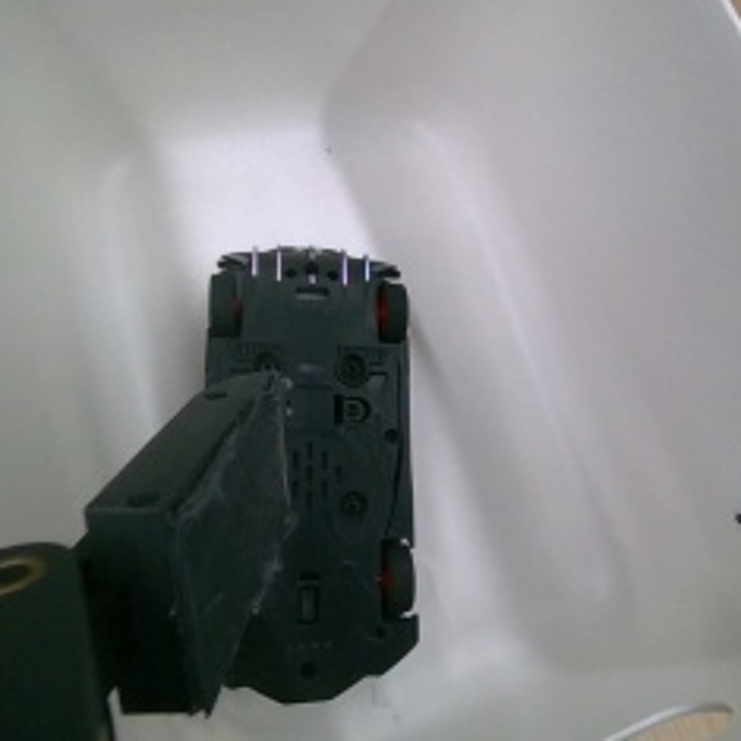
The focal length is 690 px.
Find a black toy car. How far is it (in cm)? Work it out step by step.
Position in the image: (307, 304)
Opposite edges: (302, 249), (319, 697)
Apparent span = sqrt((319 - 302)**2 + (697 - 249)**2) = 448 px
Real span ~ 14.3 cm
Depth = focal length * real span / apparent span = 690 * 14.3 / 448 = 22.0 cm
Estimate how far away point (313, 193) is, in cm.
29.6
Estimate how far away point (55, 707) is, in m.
0.048
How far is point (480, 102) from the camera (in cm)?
28.4
